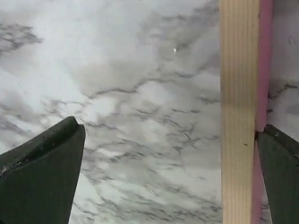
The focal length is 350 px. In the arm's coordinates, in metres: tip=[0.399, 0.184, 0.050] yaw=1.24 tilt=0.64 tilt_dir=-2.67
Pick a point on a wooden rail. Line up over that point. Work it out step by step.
Wooden rail: at (238, 48)
Where the gripper would land: (204, 98)
Offset right in the image: about 0.022 m
Offset up in the image: about 0.036 m
Image right, in the arm's axes = (cos(yaw), sin(yaw)) = (cos(1.24), sin(1.24)) = (0.325, 0.946)
Image up, in the arm's axes = (-sin(yaw), cos(yaw)) = (-0.946, 0.325)
Move = offset right * image right + offset up * image up = 0.022 * (0.325, 0.946) + 0.036 * (-0.946, 0.325) = (-0.027, 0.033) m
Target = tip + move = (0.399, 0.184) + (-0.027, 0.033) = (0.372, 0.217) m
Distance to move = sqrt((-0.027)^2 + 0.033^2) = 0.043 m
Lined up already (within 0.02 m)? 0.043 >= 0.02, so no
